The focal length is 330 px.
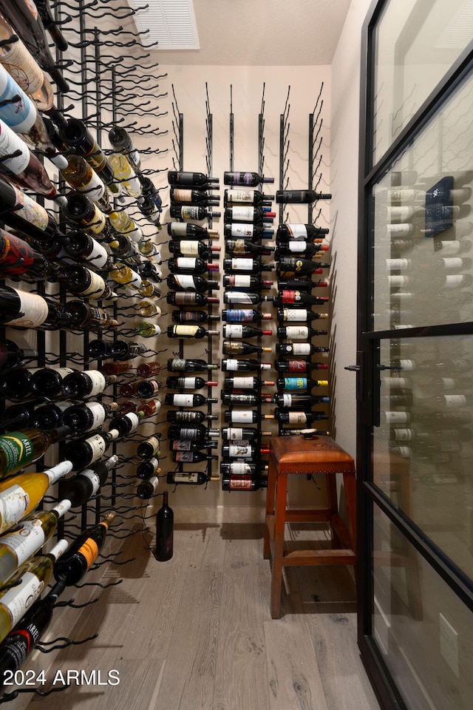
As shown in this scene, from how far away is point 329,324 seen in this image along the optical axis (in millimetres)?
2186

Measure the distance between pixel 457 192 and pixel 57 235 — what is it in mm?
1109

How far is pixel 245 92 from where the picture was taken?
7.05 ft

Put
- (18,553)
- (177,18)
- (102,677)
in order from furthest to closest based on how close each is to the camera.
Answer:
(177,18), (102,677), (18,553)

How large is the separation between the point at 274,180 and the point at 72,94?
113 centimetres

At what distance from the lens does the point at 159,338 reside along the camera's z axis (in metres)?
2.17

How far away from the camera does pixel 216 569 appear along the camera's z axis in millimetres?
1699

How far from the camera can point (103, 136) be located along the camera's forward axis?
183 cm

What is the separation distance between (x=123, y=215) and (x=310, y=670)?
191 centimetres

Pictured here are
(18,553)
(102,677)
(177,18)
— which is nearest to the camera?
(18,553)

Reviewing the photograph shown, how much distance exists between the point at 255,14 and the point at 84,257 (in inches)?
72.1

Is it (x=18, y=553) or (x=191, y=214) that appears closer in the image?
(x=18, y=553)

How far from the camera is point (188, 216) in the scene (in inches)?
77.4

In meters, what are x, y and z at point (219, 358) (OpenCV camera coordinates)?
(-0.11, 0.02, 2.17)

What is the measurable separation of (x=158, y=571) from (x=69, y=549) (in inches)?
28.1

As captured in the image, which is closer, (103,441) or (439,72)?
(439,72)

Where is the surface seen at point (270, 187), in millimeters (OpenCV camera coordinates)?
(226, -1102, 2184)

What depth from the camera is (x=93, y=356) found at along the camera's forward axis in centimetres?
136

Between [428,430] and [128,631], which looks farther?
[128,631]

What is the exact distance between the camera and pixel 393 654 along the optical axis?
1.08 meters

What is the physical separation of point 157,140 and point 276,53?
0.91 meters

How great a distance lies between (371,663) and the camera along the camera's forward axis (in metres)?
1.14

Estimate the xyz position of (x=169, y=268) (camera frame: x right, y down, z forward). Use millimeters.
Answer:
(-409, -527, 2029)
